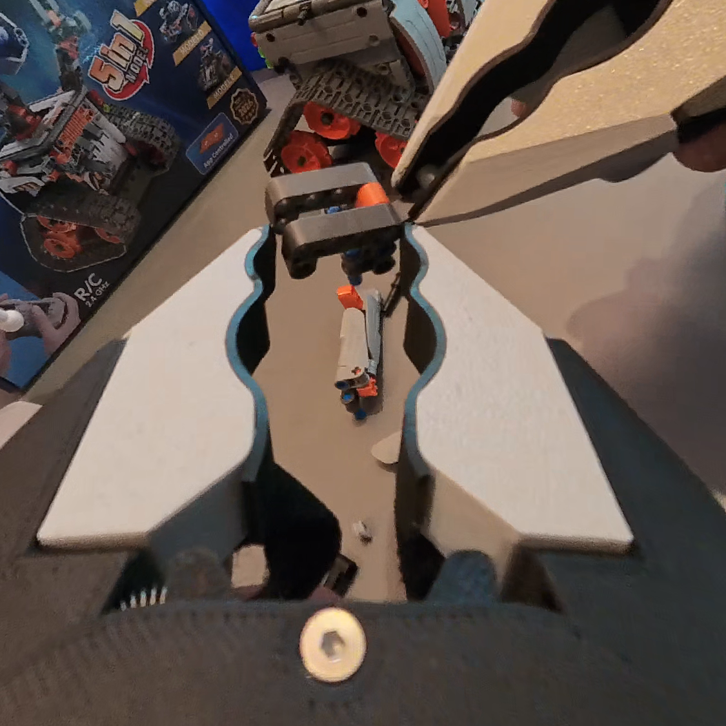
- pixel (x=470, y=378) compared to pixel (x=47, y=553), nearer: pixel (x=47, y=553)
- pixel (x=372, y=335) compared to pixel (x=314, y=250), nearer: pixel (x=314, y=250)
- pixel (x=53, y=352) compared to pixel (x=332, y=326), nearer: pixel (x=332, y=326)
- Euclidean distance pixel (x=47, y=553) to pixel (x=53, y=352): 37.8 centimeters
- camera depth of pixel (x=487, y=323): 9.8 centimeters
